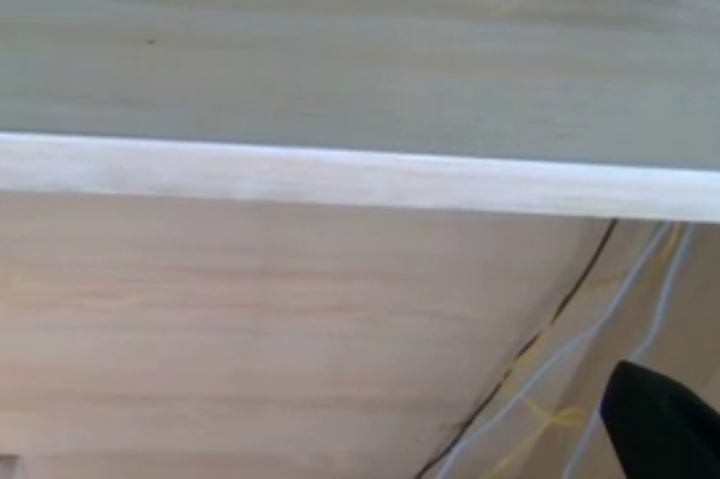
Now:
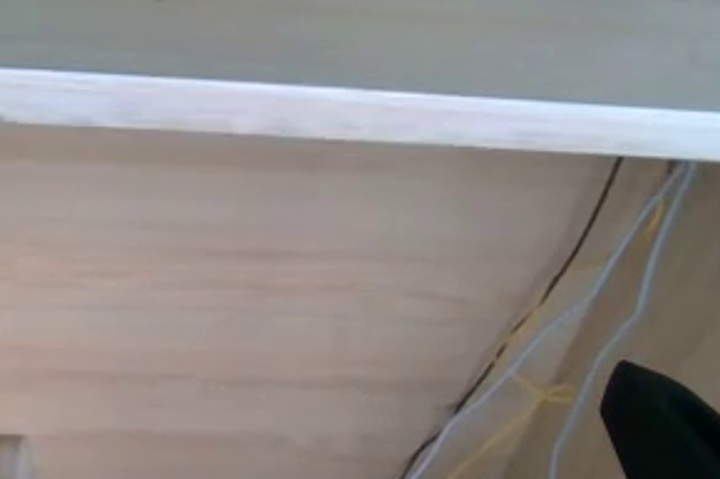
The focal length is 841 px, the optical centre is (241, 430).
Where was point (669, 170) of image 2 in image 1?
hidden
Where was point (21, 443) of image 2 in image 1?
[16, 463]
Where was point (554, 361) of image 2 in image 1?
[564, 380]
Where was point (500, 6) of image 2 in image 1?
[528, 46]
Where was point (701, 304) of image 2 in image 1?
[719, 328]
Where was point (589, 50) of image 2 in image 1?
[629, 100]
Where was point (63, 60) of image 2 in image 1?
[44, 120]
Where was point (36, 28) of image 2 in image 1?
[14, 80]
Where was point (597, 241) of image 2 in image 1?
[610, 261]
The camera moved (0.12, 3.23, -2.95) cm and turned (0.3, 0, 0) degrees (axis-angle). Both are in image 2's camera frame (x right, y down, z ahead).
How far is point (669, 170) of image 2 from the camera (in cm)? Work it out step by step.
Same point in image 1: hidden, so can't triangulate
Depth ≈ 83.5 cm
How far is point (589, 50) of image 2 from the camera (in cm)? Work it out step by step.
Same point in image 1: (629, 100)
Lens distortion: small
With the camera's turn undone = (629, 100) rotated by (-0.3, 0, 0) degrees = (628, 105)
Shift in y = 105 − 50 = 55 px
Pixels from centre = 105 − 430 = -325 px
Depth = (focal length × move down − pixels from centre × move ahead) ÷ shift = (841 × 3.23 − (-325) × (-2.95)) ÷ 55 = (2716.43 − 958.75) ÷ 55 = 1757.68 ÷ 55 = 32.0 cm
